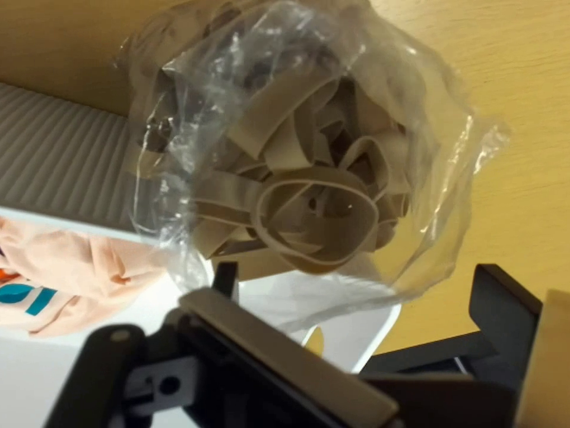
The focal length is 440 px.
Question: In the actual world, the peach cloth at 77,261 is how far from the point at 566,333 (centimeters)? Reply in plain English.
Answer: A string stretched from the peach cloth at 77,261 to the point at 566,333 would measure 32.0cm.

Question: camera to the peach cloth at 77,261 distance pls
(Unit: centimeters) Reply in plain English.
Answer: Along the camera's viewing axis, the peach cloth at 77,261 is 33.1cm out.

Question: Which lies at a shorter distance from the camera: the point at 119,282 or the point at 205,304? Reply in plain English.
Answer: For the point at 119,282 versus the point at 205,304, closer to the camera is the point at 205,304.

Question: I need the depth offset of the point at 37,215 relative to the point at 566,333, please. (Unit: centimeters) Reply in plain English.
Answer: Depth-wise, the point at 37,215 exceeds the point at 566,333 by 9.7cm.

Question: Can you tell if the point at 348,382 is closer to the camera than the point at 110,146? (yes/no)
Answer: yes

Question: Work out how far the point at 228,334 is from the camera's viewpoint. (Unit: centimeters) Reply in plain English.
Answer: The distance between the lens and the point at 228,334 is 10.0cm.

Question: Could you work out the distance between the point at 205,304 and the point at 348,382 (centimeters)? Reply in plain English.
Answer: The 3D distance between the point at 205,304 and the point at 348,382 comes to 4.5cm.

